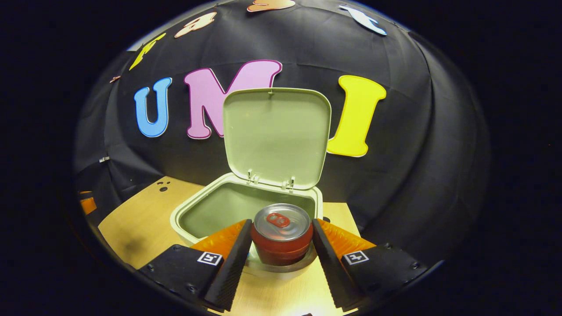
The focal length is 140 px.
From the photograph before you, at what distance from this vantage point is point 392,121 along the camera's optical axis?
33.7 centimetres

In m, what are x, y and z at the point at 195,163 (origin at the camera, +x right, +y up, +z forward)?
(-0.392, -0.007, 0.550)

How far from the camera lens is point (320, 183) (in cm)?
52.3

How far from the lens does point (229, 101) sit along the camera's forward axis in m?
0.222

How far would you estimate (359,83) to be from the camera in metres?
0.293

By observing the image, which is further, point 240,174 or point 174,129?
point 174,129

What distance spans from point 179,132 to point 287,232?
0.584 m

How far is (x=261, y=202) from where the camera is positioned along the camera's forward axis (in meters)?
0.322

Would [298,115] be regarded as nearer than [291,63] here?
Yes

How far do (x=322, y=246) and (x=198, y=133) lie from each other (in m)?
0.532

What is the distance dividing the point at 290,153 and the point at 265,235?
0.538 ft

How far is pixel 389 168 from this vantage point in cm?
43.3

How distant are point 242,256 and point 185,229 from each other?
140mm

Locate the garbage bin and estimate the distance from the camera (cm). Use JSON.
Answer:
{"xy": [184, 219], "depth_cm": 16.0}

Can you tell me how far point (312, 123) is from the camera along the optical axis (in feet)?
0.673

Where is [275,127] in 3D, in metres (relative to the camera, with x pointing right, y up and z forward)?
(-0.010, 0.065, 0.226)

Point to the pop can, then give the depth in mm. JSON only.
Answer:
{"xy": [282, 232], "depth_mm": 105}

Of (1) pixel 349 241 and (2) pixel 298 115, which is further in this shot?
(2) pixel 298 115

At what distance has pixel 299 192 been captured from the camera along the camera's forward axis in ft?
0.855
